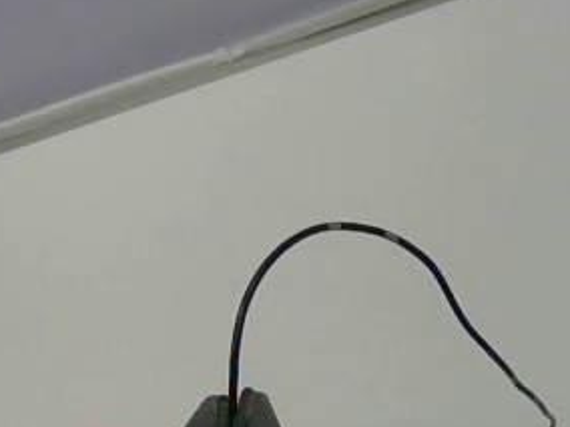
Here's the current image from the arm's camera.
Tell me the distance from the camera to point column 484, row 277.
Answer:
It's roughly 43.5 cm from the lens.
Could you estimate how far point column 45, row 11 is from the camera?
Answer:
Approximately 63.7 cm.
Now find how far point column 320, row 291 is from point column 404, row 201.
Answer:
I get 7.7 cm.
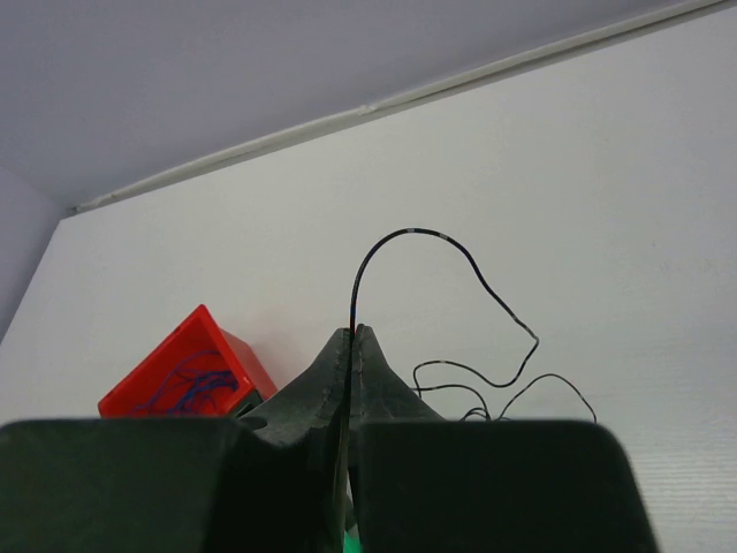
Tell me the distance from the camera to point column 358, row 360.
Answer:
It's roughly 11.2 cm from the lens.
Could you estimate how far point column 715, row 138 is from the camera?
Answer:
Approximately 39.3 cm.
Now find how far point column 9, row 433 is from point column 358, row 360.
Answer:
I get 8.2 cm.
